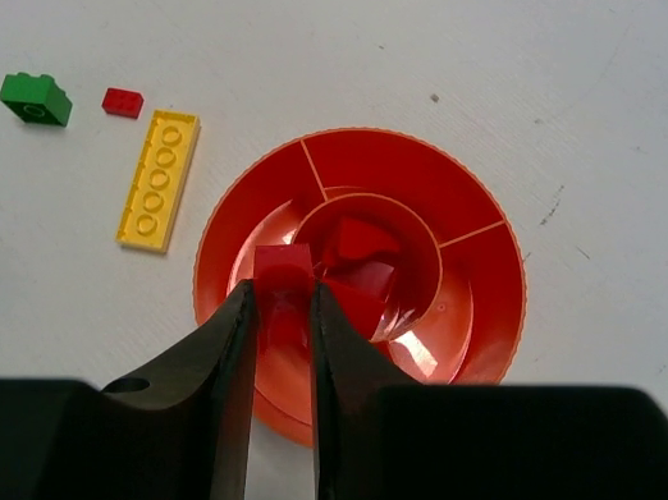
Report the depth difference of the surface at <640, 36> with respect to the red brick at <282, 265>. (in cm) Tell me briefly.
The surface at <640, 36> sits 24.0 cm further back.
What distance separates the surface at <577, 244> from the camera? (in cm) Tell me briefly.
About 33.3 cm.
What's the distance between the red brick at <282, 265> and the surface at <637, 19>? (in cm) Tell me briefly.
Around 38.6 cm, point to point.
Estimate depth: the surface at <195, 76>. (in cm) Tell me briefly.
It's 35.5 cm away.
